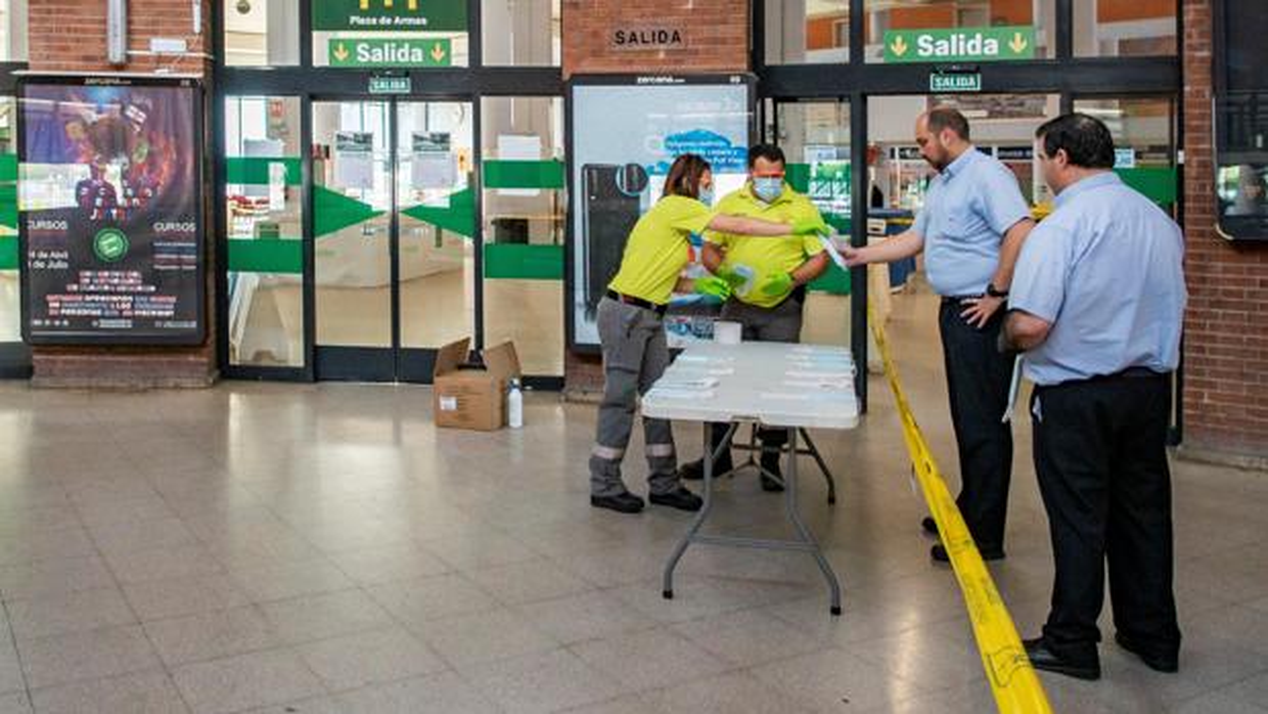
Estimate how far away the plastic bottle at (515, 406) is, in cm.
833.6
